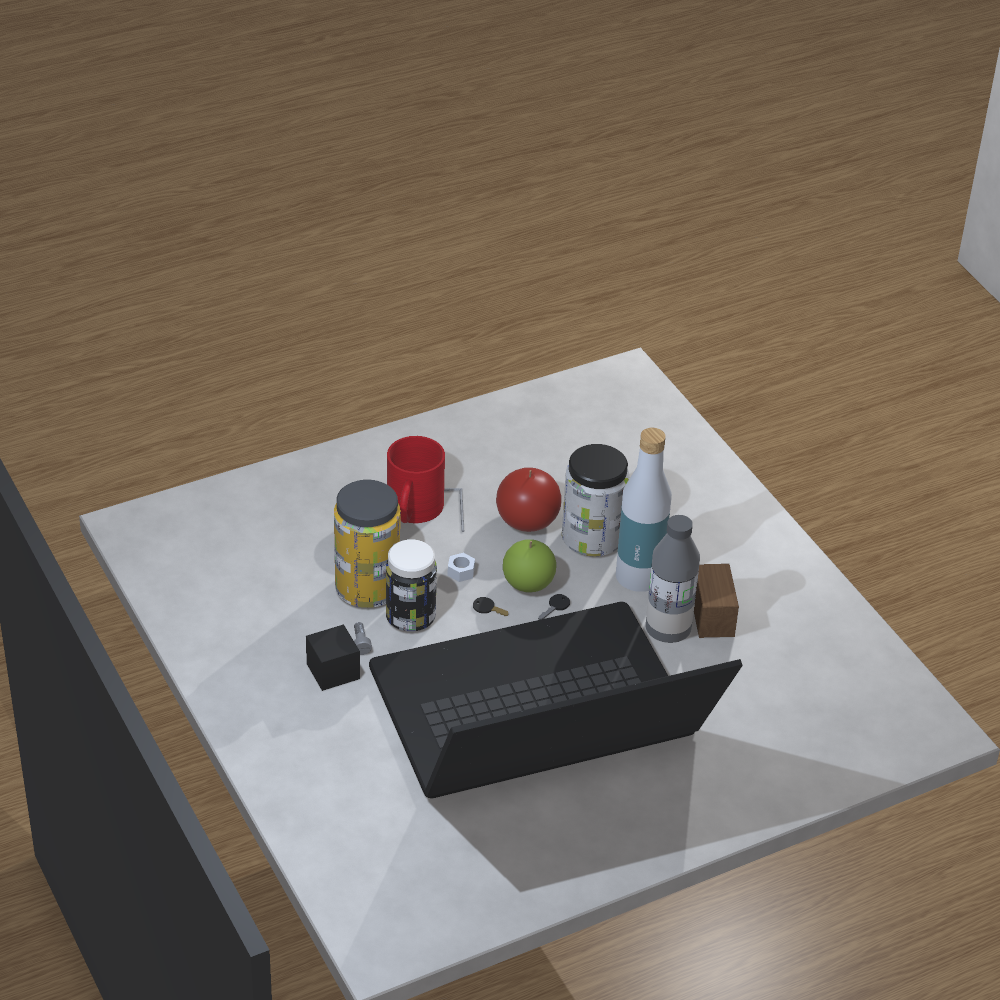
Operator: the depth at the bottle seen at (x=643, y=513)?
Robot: about 9 feet
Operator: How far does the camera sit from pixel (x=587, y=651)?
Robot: about 9 feet
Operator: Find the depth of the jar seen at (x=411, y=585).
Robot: about 9 feet
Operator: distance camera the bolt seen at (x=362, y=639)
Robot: about 9 feet
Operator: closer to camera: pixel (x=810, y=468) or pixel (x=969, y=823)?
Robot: pixel (x=969, y=823)
